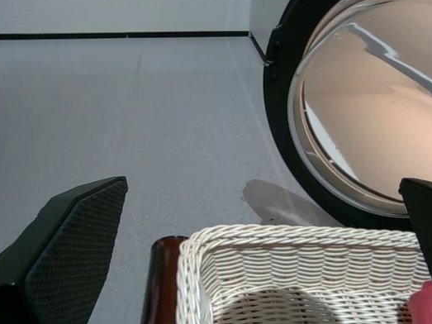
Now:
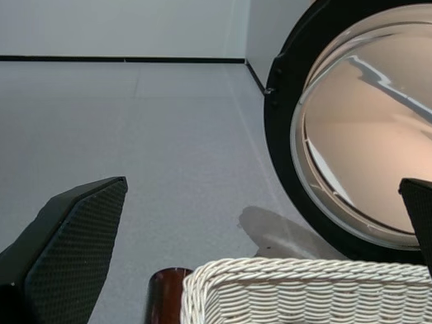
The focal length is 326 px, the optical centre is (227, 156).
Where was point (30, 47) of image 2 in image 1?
[32, 24]
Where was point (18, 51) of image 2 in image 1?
[20, 28]
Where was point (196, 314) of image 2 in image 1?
[191, 275]
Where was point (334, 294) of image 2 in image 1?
[325, 259]
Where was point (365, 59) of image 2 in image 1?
[364, 26]
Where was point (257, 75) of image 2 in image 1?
[261, 48]
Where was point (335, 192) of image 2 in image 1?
[333, 161]
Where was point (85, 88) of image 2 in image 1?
[88, 64]
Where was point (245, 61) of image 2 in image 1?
[249, 34]
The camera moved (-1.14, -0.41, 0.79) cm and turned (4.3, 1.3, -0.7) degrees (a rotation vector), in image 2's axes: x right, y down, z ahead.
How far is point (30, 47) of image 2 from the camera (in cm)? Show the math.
In image 1: (32, 24)
Lens distortion: small
With the camera's turn undone = (32, 24) rotated by (-4.3, -1.3, 0.7) degrees = (29, 48)
Disparity in x = 29 - 30 = -1 px, too small to triangulate
Depth by eye ≈ 169.9 cm
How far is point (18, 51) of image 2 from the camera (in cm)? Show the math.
In image 1: (20, 28)
Lens distortion: small
With the camera's turn undone = (20, 28) rotated by (-4.3, -1.3, 0.7) degrees = (17, 51)
Disparity in x = 17 - 18 = -1 px, too small to triangulate
Depth by eye ≈ 170.3 cm
